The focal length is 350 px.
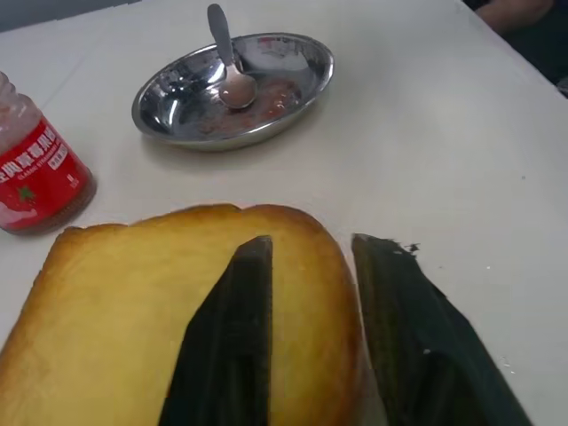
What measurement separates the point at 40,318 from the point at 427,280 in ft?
0.487

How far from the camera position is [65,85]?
362mm

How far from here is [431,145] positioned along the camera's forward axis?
0.194m

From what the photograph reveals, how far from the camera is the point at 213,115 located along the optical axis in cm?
25.4

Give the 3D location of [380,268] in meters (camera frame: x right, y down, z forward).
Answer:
(0.022, 0.011, 0.079)

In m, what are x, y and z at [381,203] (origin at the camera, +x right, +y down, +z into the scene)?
(0.048, -0.007, 0.174)

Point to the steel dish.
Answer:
(177,134)

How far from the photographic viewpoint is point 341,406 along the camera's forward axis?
0.336 ft

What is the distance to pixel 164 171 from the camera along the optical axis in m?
0.227

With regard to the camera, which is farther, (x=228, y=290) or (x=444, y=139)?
(x=444, y=139)

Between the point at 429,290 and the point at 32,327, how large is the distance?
0.493 feet

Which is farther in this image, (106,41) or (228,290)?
(106,41)

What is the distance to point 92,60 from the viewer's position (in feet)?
1.304

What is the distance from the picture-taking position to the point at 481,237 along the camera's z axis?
15.1 cm

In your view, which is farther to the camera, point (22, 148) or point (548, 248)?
point (22, 148)

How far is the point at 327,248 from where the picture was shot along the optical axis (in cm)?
13.7

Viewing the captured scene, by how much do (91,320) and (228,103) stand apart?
175mm
